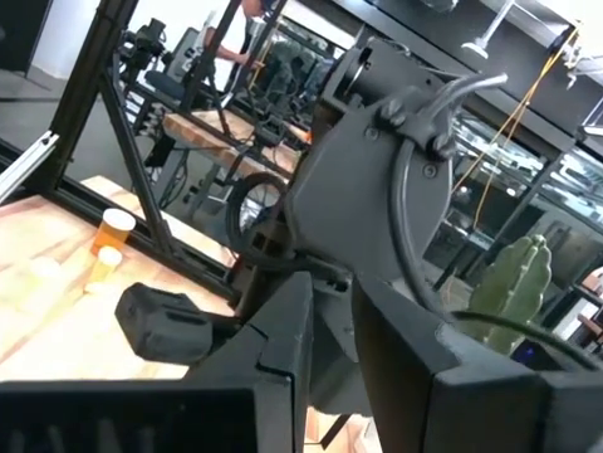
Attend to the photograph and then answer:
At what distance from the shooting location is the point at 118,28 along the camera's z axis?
0.569m

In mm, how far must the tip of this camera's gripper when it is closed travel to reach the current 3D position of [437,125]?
90

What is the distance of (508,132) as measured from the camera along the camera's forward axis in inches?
168.87

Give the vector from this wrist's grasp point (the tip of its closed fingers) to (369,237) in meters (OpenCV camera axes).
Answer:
(0.016, -0.013, 0.050)

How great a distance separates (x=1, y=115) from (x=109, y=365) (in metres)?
2.962

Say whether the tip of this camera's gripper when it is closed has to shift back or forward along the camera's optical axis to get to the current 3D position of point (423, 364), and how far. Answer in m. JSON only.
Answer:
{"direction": "back", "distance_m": 0.045}

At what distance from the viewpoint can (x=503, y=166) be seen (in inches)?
171.81

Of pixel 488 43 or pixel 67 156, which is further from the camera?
pixel 488 43

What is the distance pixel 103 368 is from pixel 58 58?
13.091 ft

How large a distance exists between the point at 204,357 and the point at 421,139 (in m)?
0.142

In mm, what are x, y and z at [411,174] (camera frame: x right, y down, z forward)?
(44, -21, 161)

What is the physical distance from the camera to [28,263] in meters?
0.508

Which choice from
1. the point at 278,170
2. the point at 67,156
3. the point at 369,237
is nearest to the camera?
the point at 369,237

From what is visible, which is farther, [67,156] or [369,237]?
[67,156]

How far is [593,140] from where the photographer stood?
4.312 m

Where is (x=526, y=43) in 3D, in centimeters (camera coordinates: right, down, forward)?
(226.5, -183.5, 402.0)

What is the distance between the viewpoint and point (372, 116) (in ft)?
0.522

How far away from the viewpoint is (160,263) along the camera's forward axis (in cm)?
67.0

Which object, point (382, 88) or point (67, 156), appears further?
point (67, 156)

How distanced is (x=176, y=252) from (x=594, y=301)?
404.3 centimetres

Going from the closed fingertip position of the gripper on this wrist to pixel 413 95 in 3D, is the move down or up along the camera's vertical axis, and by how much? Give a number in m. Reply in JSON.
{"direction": "up", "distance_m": 0.070}

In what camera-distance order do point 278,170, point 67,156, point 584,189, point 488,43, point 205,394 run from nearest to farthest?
point 205,394 < point 67,156 < point 278,170 < point 488,43 < point 584,189

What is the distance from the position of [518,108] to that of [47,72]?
180.40 inches

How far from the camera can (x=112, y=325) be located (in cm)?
49.8

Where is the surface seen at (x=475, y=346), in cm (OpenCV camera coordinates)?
(2.9, 2.0, 6.8)

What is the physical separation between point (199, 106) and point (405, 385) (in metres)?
1.971

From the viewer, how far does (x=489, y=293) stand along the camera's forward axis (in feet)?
1.575
